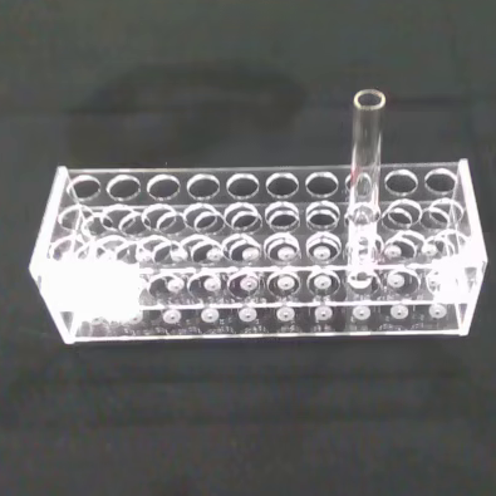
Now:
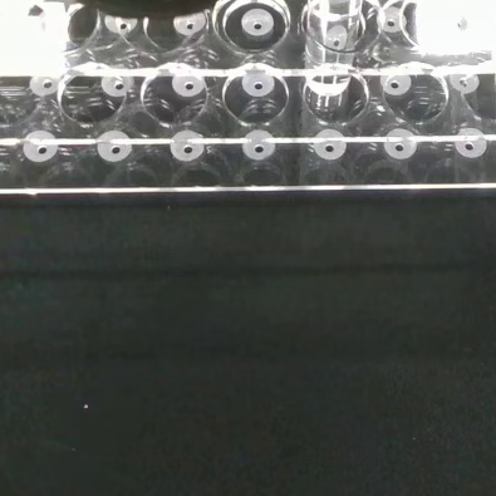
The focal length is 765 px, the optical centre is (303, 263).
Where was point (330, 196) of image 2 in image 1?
[363, 338]
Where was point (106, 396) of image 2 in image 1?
[246, 439]
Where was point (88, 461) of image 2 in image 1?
[238, 471]
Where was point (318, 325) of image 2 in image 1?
[358, 404]
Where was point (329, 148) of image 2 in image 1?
[362, 314]
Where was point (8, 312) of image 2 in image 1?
[194, 397]
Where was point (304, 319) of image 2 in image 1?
[350, 401]
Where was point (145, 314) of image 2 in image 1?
[265, 398]
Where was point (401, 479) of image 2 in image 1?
[405, 482]
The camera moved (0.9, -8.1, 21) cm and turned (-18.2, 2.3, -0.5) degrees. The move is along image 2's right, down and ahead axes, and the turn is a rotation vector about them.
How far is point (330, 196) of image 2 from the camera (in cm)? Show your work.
In image 1: (363, 338)
Lens distortion: small
Without the rotation = (363, 338) rotated by (18.2, -2.3, 0.5) degrees = (333, 92)
Disparity in y = 92 - 196 = -104 px
Pixels from centre = 92 - 263 = -171 px
Depth = (focal length × move down - pixels from centre × move ahead) / disparity = (765 × (-8.1) - (-171) × 21) / (-104) = (-6196.5 - (-3591)) / (-104) = -2605.5 / (-104) = 25.1 cm
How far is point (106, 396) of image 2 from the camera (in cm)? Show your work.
In image 1: (246, 439)
Lens distortion: small
Without the rotation = (246, 439) rotated by (18.2, -2.3, 0.5) degrees = (216, 192)
Disparity in y = 192 - 396 = -204 px
Pixels from centre = 192 - 263 = -71 px
Depth = (focal length × move down - pixels from centre × move ahead) / disparity = (765 × (-8.1) - (-71) × 21) / (-204) = (-6196.5 - (-1491)) / (-204) = -4705.5 / (-204) = 23.1 cm
